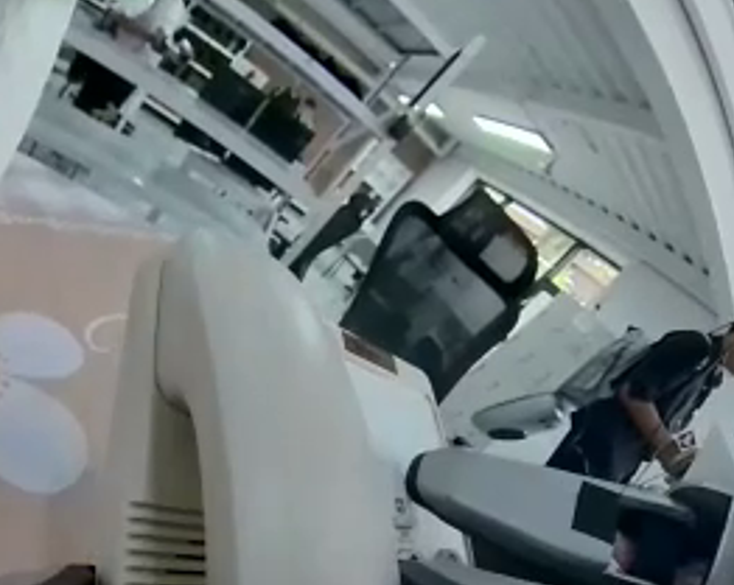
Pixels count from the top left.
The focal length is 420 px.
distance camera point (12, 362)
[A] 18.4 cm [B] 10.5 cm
A

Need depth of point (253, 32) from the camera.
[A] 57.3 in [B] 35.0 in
A

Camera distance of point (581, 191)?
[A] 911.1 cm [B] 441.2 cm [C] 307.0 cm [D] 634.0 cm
B

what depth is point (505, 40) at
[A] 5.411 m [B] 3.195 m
B

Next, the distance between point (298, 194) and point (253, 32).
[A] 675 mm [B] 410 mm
A

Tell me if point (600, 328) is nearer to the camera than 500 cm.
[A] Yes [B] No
A

